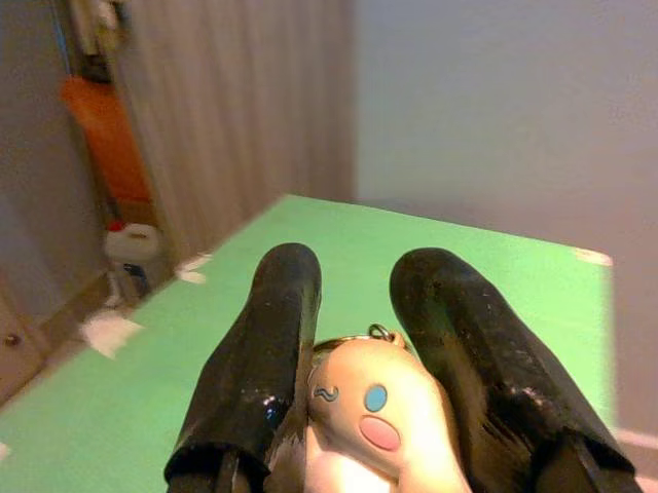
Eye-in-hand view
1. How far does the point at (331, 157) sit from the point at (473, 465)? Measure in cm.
76.2 centimeters.
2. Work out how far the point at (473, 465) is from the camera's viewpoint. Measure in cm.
6.2 centimeters.
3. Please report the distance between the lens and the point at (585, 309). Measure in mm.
403 millimeters.
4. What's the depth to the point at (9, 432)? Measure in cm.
33.7 centimeters.
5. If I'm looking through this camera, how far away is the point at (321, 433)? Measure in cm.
7.2 centimeters.
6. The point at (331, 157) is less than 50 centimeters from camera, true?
No.
